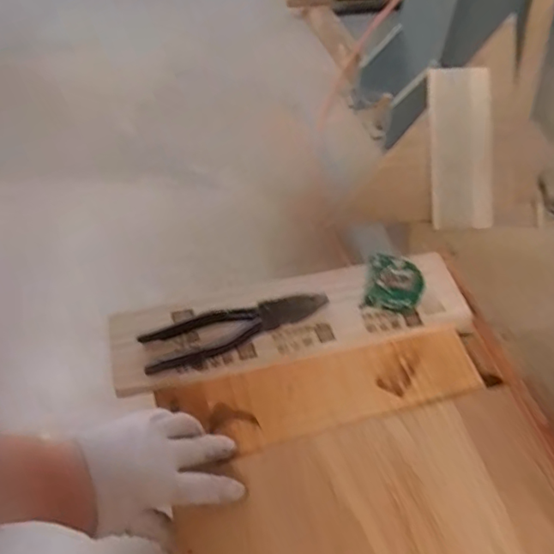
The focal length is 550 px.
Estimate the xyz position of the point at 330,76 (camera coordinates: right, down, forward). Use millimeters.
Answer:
(174, -649, 1773)

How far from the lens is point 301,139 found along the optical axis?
5.058ft

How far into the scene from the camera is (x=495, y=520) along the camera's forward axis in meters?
0.455

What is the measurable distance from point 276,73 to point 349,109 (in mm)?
420

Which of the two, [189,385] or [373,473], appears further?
[189,385]

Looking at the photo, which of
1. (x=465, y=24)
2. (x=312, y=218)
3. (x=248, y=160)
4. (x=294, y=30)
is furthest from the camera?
(x=294, y=30)

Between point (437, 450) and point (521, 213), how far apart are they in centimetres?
97.8

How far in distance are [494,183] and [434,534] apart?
1009mm

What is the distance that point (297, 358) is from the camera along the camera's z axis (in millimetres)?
540

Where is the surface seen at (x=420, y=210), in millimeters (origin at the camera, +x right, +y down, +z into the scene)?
(341, -158, 1298)

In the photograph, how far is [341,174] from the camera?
1428mm

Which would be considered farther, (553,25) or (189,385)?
(553,25)

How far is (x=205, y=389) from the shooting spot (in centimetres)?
52.5

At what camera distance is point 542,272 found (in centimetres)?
116.6

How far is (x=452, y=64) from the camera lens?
1.247 m

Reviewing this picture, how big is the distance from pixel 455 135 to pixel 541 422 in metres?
0.904

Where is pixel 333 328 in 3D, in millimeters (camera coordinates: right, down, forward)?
(57, 52, 557)

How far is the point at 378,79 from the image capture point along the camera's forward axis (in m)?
1.368

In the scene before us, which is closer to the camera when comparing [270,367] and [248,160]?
[270,367]

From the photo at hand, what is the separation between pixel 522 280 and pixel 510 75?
1.659 feet

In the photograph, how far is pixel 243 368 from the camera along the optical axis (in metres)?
0.535

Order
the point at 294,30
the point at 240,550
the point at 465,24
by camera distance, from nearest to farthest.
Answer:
the point at 240,550
the point at 465,24
the point at 294,30

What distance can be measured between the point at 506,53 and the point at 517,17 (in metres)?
0.084
